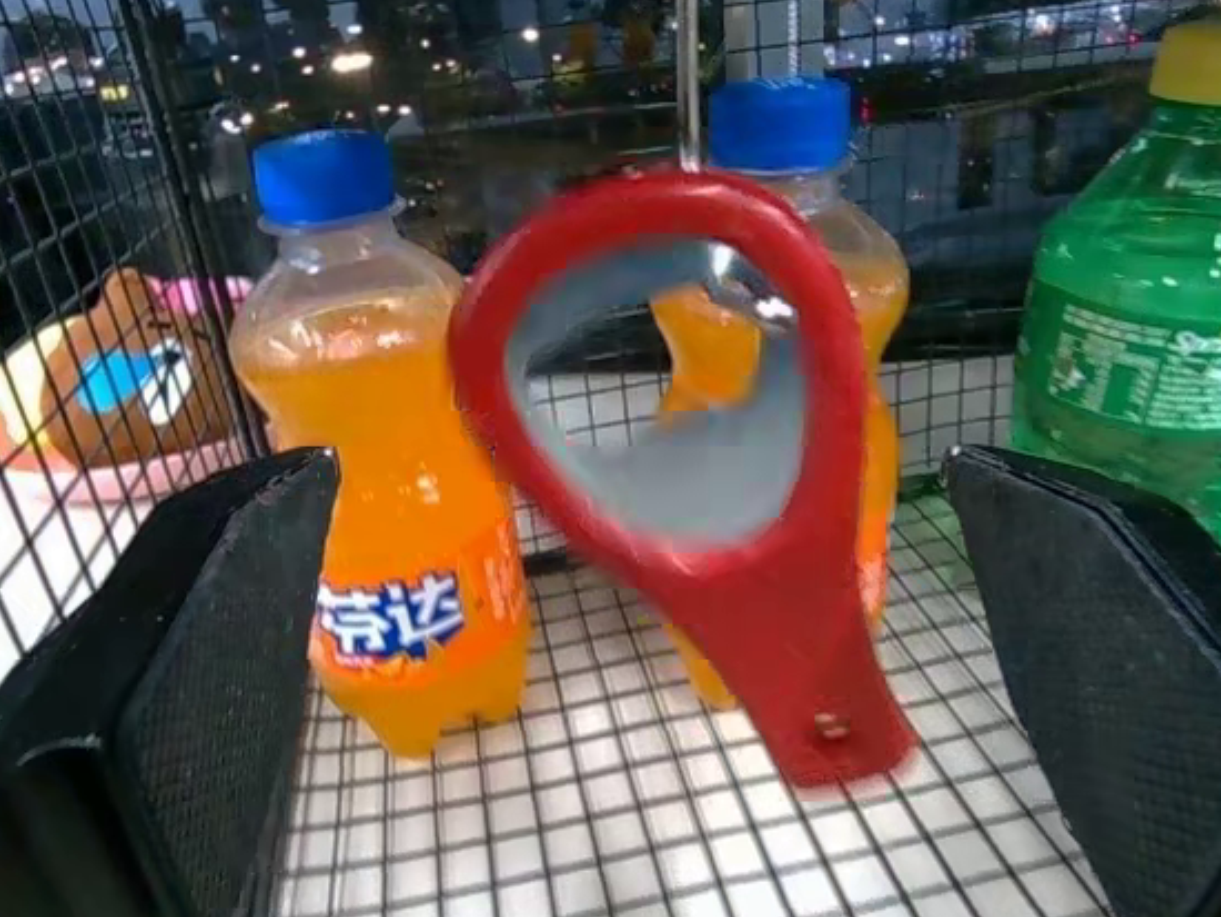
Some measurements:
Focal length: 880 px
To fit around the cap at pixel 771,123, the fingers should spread 2.0 centimetres.
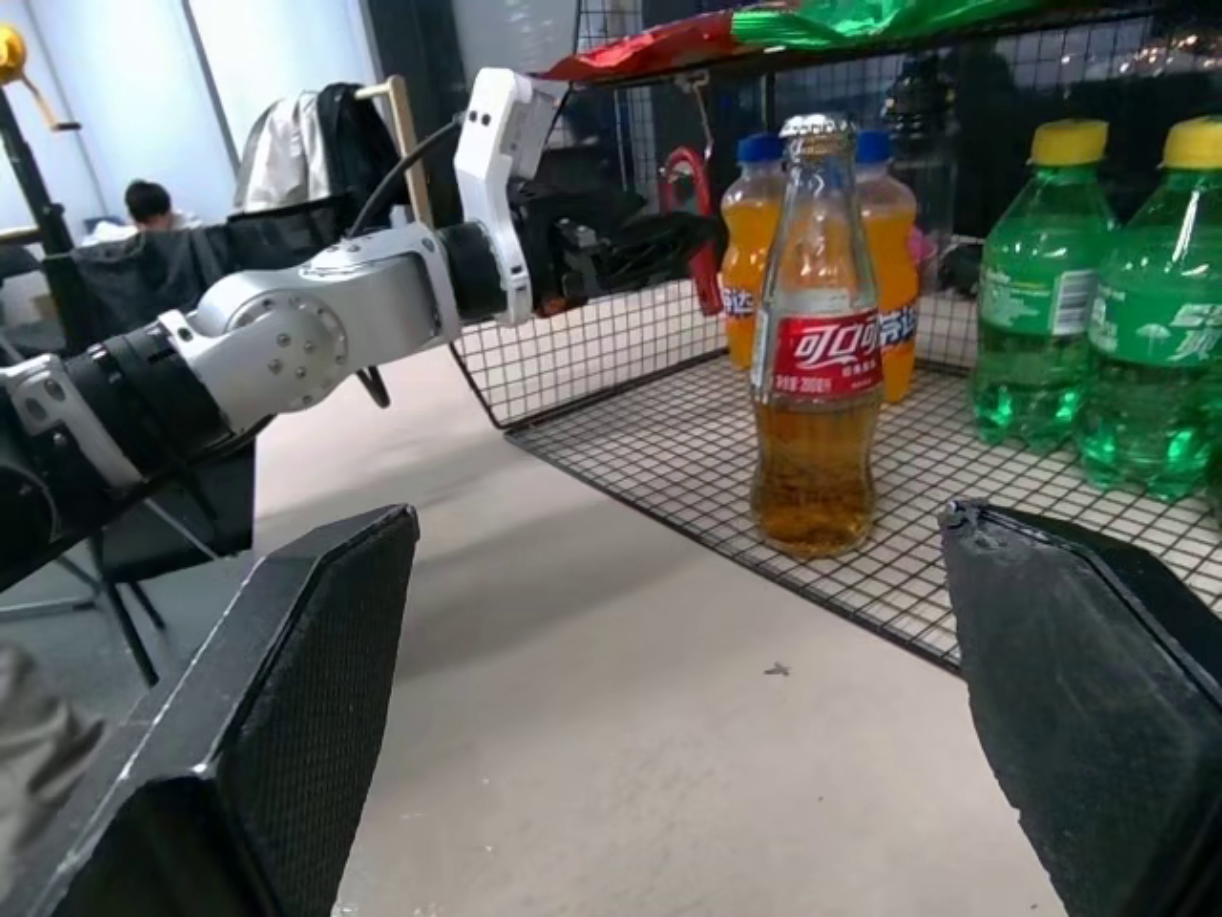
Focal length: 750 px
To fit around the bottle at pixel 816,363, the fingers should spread 4.7 centimetres.
